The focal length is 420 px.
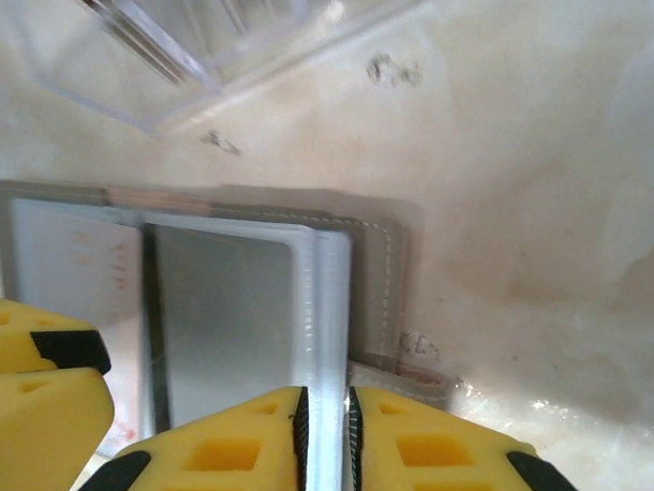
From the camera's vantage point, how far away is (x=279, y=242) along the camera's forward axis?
11.6cm

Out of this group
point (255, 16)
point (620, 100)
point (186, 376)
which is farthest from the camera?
point (186, 376)

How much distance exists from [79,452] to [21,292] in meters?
0.103

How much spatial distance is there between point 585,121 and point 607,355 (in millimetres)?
53

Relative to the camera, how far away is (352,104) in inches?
4.30

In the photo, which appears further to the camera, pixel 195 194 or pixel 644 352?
pixel 195 194

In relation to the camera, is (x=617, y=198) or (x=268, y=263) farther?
(x=268, y=263)

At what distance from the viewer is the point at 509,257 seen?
101mm

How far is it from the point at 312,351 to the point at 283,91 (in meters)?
0.072

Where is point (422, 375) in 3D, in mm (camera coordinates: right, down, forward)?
(26, 35, 114)

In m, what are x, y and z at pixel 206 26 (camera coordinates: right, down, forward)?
(-0.035, -0.063, 0.121)

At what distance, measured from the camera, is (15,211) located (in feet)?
0.526

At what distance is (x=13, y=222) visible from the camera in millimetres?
165

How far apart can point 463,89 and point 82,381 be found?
0.110 meters

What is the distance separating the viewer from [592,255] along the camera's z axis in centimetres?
9.4

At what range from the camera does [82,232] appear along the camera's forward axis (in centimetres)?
14.4

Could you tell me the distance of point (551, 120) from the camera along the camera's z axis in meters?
0.093

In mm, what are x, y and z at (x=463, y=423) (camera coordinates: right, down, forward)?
(23, 30, 71)

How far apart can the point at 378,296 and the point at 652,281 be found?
6.2 centimetres

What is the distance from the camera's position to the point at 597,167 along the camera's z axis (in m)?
0.091

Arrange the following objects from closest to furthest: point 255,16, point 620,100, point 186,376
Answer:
point 620,100, point 255,16, point 186,376

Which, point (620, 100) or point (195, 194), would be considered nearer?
point (620, 100)

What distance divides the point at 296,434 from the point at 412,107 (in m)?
0.079
